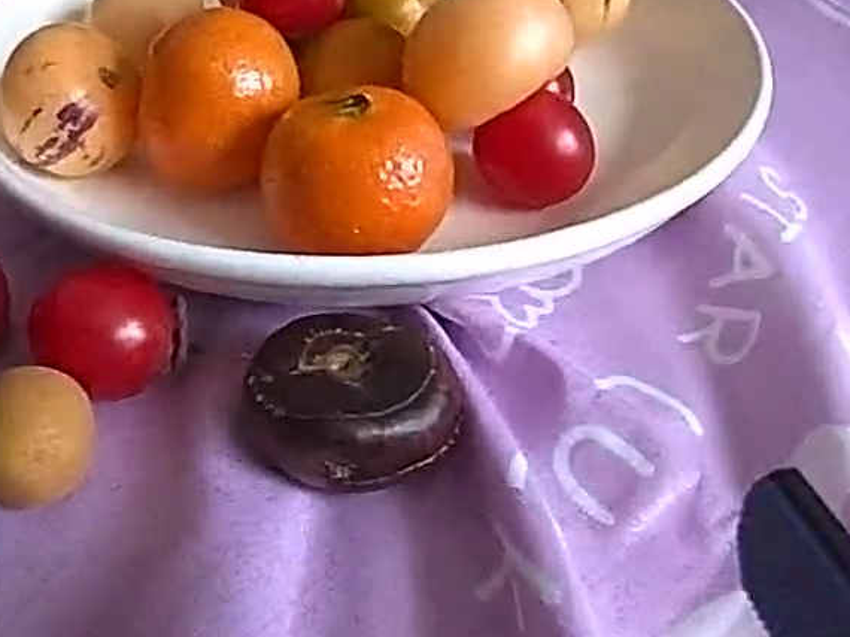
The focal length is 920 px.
Seen from the wrist camera, is moving the white bowl at [688, 169] toward the flattened dark purple fruit at [352, 400] a move to the right or to the left? left
Does the flattened dark purple fruit at [352, 400] measure more than 10 centimetres in width? True or false? false
Within the camera frame, is the white bowl at [688, 169] situated up or down from the flattened dark purple fruit at [352, 400]? up
